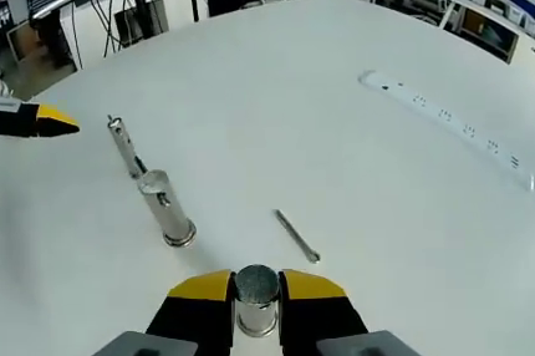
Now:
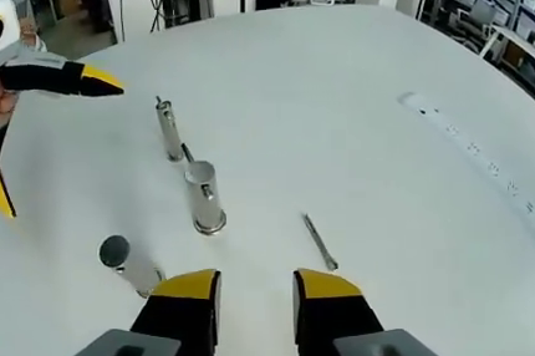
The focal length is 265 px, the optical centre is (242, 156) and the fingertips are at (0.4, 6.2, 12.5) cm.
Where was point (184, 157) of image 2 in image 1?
[140, 170]
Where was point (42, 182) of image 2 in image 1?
[15, 224]
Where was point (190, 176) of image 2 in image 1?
[146, 187]
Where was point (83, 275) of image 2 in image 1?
[67, 306]
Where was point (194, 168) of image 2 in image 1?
[150, 179]
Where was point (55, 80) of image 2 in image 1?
[13, 123]
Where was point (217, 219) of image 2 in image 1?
[186, 230]
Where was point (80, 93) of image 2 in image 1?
[38, 135]
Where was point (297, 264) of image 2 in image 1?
[277, 263]
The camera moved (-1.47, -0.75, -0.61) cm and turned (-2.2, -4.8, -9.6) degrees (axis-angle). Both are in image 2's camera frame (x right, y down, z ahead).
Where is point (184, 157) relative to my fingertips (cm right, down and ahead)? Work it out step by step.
Match in image 1: (140, 170)
Lens distortion: too large to triangulate
Depth by eye ≈ 26.0 cm
Right of the camera = (x - centre x) · depth / focal length = (184 - 242) · 26.0 / 265 = -5.7 cm
Down from the camera = (y - centre y) · depth / focal length = (157 - 156) · 26.0 / 265 = 0.1 cm
Offset = (right, down, depth) - fingertips = (-5.7, 0.1, 26.0) - (0.4, 6.2, 12.5) = (-6.1, -6.1, 13.5) cm
Would closing now pinch that exact spot? no
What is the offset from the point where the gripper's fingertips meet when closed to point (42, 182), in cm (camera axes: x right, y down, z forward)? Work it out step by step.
Match in image 1: (15, 224)
Lens distortion: too large to triangulate
Depth by eye ≈ 23.6 cm
Right of the camera ≈ -22.5 cm
Down from the camera ≈ 2.9 cm
Offset = (right, down, depth) - fingertips = (-22.5, 2.9, 23.6) - (0.4, 6.2, 12.5) = (-22.9, -3.3, 11.1) cm
Would closing now pinch that exact spot? no
